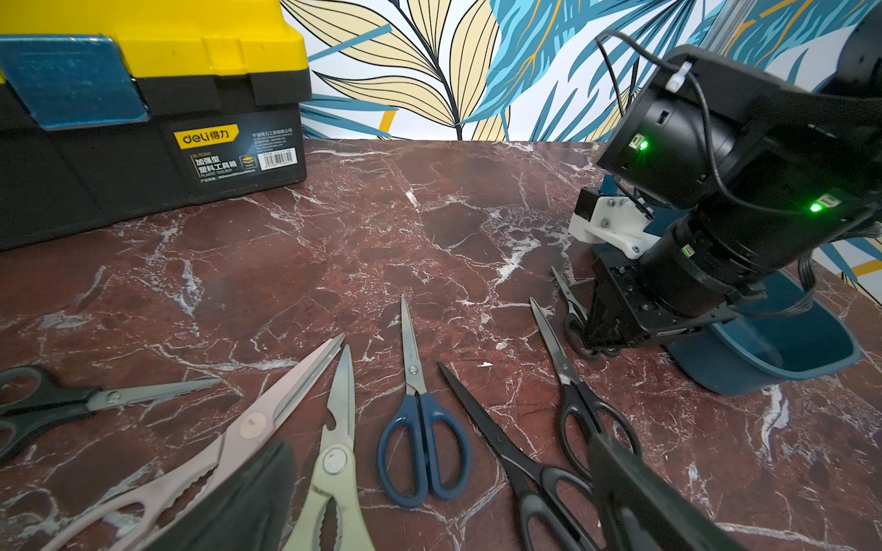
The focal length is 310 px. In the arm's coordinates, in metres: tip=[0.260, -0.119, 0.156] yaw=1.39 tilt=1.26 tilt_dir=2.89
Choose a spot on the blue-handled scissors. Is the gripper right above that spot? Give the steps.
Blue-handled scissors: at (421, 412)
Where the gripper would land: (394, 529)
Error right in the image ≈ 0.013 m
Error up in the image ≈ 0.067 m
Image right, in the arm's axes = (cos(yaw), sin(yaw)) = (cos(1.39), sin(1.39)) = (0.180, 0.984)
Image up, in the arm's axes = (-sin(yaw), cos(yaw)) = (-0.984, 0.180)
Move = error right * image right + error up * image up = 0.013 * (0.180, 0.984) + 0.067 * (-0.984, 0.180) = (-0.064, 0.025) m
Target = tip + move = (0.260, -0.119) + (-0.064, 0.025) = (0.196, -0.094) m
Distance to move = sqrt((-0.064)^2 + 0.025^2) = 0.069 m
Lined up (within 0.02 m)? 0.069 >= 0.02, so no
